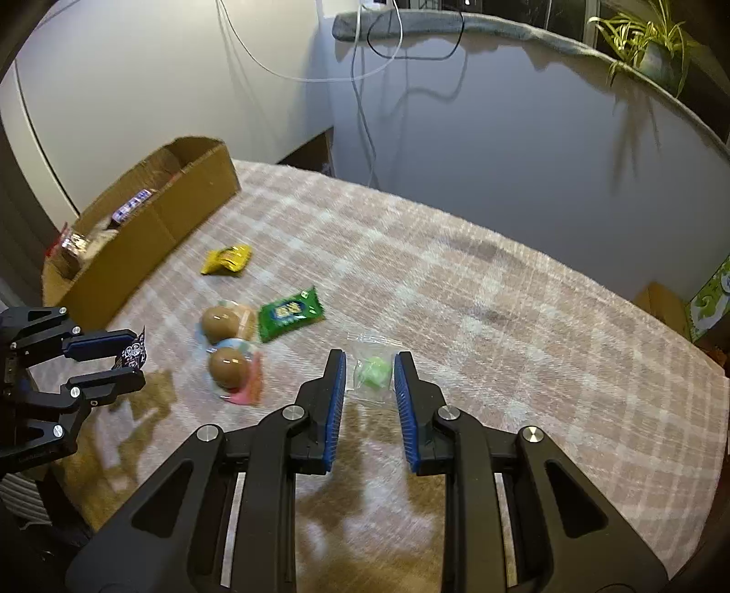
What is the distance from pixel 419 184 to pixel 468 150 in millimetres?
176

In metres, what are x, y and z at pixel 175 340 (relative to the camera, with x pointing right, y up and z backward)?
(-0.146, -0.041, -0.176)

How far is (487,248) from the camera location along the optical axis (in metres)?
0.205

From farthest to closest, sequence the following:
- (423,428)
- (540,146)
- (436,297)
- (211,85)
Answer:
1. (540,146)
2. (211,85)
3. (436,297)
4. (423,428)

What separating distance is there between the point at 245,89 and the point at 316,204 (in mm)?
384

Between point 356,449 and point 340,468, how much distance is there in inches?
0.54

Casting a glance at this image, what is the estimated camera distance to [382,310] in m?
0.181

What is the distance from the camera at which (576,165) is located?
42.1 centimetres

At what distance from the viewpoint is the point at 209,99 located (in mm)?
352

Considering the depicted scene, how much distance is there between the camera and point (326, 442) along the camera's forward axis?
0.235ft

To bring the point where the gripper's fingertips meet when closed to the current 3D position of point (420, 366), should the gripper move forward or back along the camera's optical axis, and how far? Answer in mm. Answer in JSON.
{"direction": "forward", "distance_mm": 28}

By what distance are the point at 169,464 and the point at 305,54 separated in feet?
2.371

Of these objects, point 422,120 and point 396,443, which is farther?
point 422,120

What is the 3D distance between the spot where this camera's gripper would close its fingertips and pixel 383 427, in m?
0.041

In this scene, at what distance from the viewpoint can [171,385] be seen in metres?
0.154

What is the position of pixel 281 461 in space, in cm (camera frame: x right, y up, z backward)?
(-2.1, -4.4, -5.9)

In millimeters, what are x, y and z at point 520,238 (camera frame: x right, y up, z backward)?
(392, 123, -634)

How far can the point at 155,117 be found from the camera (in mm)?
283

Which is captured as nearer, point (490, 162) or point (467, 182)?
point (490, 162)

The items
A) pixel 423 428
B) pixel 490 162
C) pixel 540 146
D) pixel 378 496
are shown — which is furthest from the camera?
pixel 490 162

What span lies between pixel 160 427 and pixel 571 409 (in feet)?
0.871

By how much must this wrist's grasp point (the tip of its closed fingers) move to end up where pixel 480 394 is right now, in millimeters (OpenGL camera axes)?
(64, -25, -14)

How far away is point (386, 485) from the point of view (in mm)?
119

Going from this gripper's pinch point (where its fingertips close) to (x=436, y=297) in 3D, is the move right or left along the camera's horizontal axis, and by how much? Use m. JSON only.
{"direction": "right", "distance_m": 0.045}

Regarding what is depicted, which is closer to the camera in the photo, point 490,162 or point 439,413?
point 439,413

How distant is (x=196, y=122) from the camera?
0.356 meters

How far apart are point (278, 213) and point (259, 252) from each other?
0.048 meters
